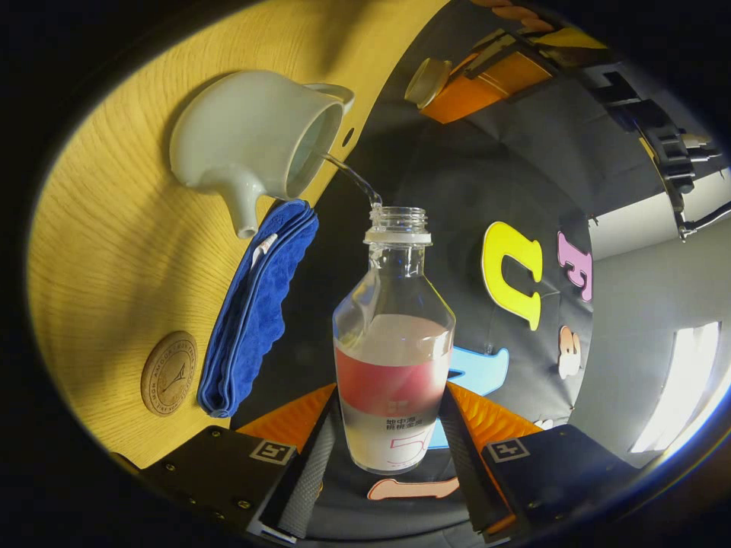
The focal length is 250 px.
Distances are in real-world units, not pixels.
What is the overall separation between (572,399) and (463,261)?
0.985 metres

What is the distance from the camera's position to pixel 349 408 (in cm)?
10.2

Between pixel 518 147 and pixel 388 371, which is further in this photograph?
pixel 518 147

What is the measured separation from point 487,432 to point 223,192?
157 millimetres

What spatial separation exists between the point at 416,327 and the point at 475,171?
642 mm

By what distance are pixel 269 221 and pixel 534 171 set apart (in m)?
0.813

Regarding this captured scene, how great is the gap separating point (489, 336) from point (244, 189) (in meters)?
0.656

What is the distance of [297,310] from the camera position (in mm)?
466

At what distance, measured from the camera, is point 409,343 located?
8.7 centimetres

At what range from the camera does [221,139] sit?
7.3 cm

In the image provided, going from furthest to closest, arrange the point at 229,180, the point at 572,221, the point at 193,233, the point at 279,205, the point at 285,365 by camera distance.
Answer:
the point at 572,221 > the point at 285,365 > the point at 279,205 > the point at 193,233 > the point at 229,180

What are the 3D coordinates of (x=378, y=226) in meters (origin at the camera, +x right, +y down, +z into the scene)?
(0.005, -0.022, 0.098)

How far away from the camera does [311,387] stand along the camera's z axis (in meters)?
0.427

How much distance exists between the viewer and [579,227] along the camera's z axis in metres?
0.710

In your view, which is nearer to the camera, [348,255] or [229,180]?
[229,180]

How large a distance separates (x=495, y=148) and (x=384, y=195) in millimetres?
392

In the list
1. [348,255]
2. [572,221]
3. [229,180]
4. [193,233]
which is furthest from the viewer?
[572,221]

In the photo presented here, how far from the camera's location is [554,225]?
658 mm

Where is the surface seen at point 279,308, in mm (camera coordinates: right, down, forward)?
(-115, 52, 312)

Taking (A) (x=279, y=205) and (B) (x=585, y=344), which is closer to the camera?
(A) (x=279, y=205)

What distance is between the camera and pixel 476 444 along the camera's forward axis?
6.3cm

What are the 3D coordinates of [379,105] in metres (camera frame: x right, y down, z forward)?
(0.023, -0.504, 0.502)

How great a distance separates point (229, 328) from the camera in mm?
216
